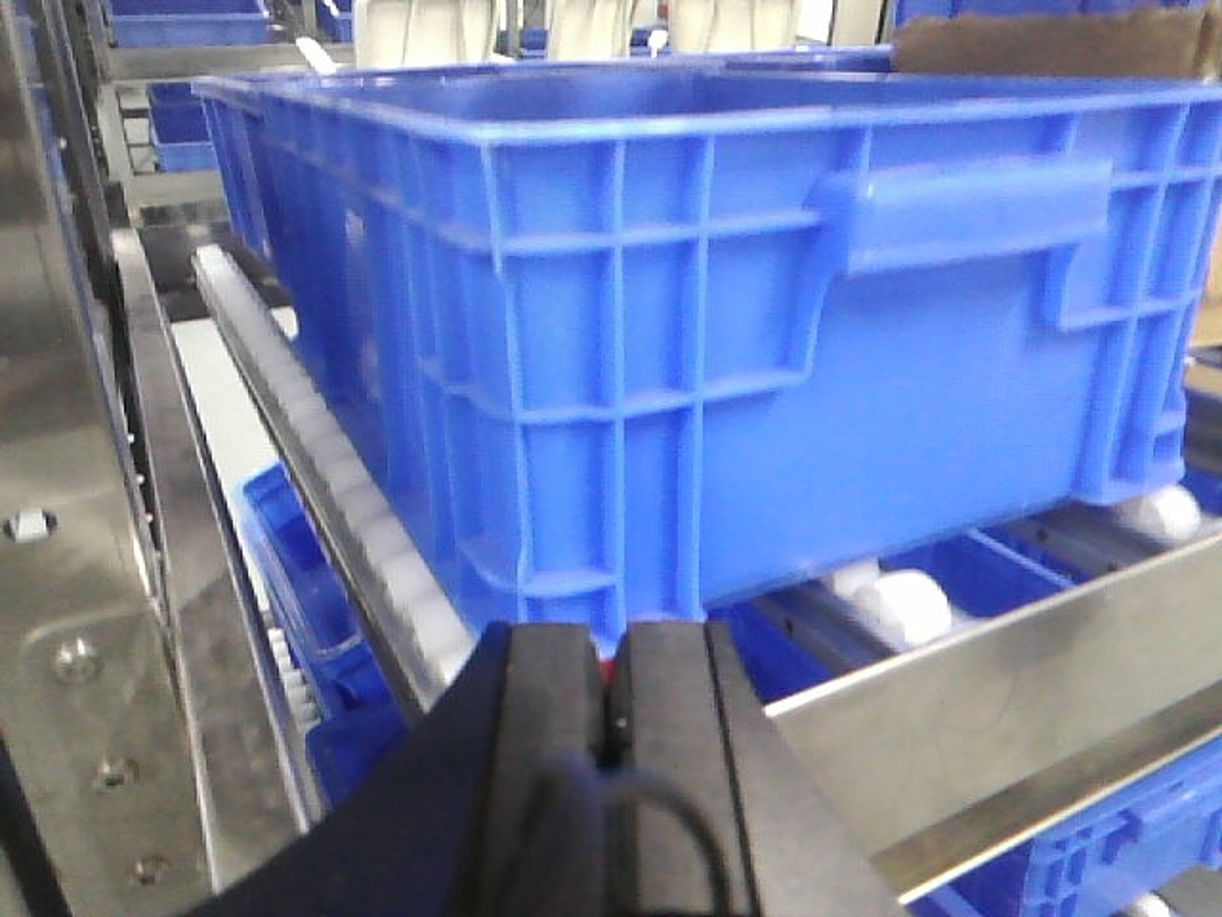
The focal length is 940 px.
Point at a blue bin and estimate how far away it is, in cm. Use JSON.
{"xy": [726, 323], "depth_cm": 27.0}
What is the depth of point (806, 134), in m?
0.258
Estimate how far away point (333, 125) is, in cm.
35.4
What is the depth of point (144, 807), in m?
0.303
